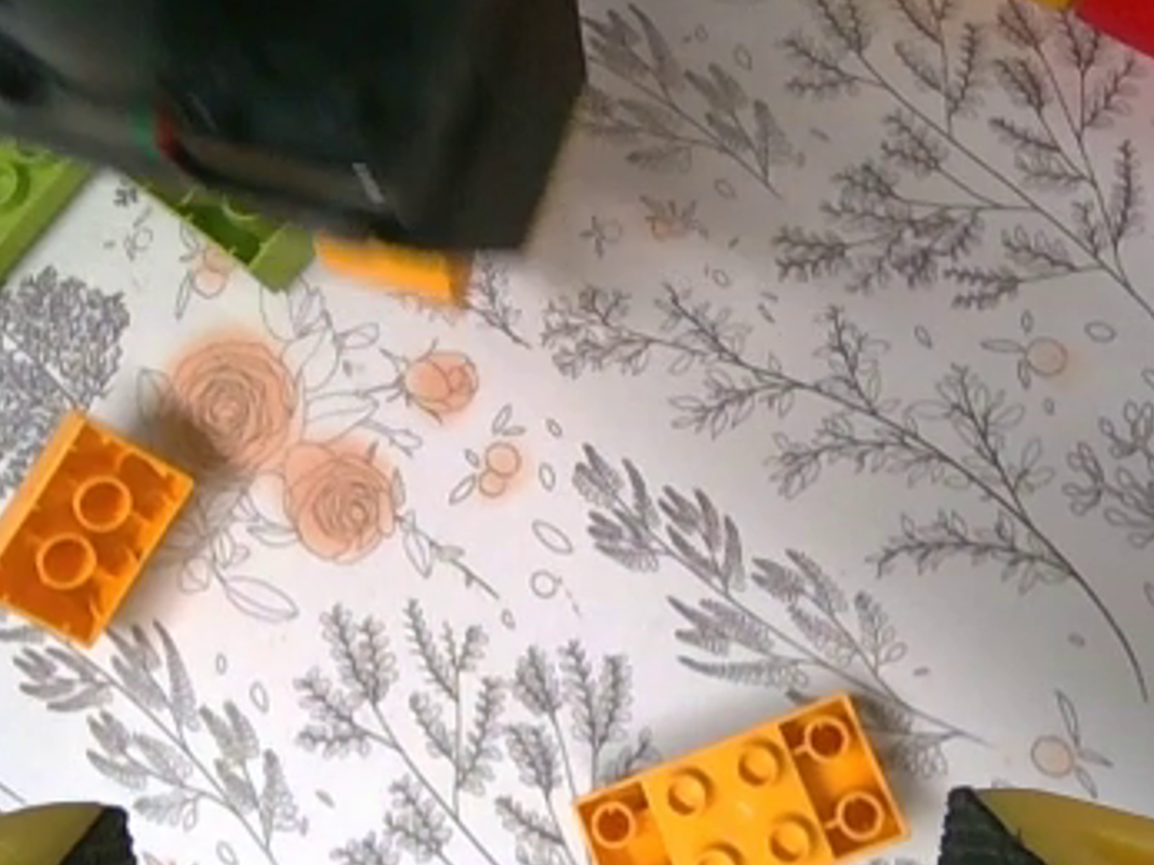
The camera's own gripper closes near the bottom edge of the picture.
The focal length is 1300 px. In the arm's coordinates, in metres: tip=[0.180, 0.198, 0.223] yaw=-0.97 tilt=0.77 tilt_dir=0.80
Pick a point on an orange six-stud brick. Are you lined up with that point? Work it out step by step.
Orange six-stud brick: at (736, 816)
Going straight down, the gripper lands at: (704, 807)
Gap right in the picture ≈ 0.006 m
Gap up in the picture ≈ -0.002 m
Picture right, in the arm's axes = (cos(yaw), sin(yaw)) = (cos(-0.97), sin(-0.97)) = (0.565, -0.825)
Picture up, in the arm's axes = (-sin(yaw), cos(yaw)) = (0.825, 0.565)
Move = gap right × picture right + gap up × picture up = 0.006 × (0.565, -0.825) + (-0.002) × (0.825, 0.565) = (0.002, -0.006) m
Target = tip + move = (0.180, 0.198) + (0.002, -0.006) = (0.182, 0.192) m
Length of the move = √(0.002² + (-0.006)²) = 0.006 m
Lined up (within 0.02 m)? 0.006 < 0.02, so yes
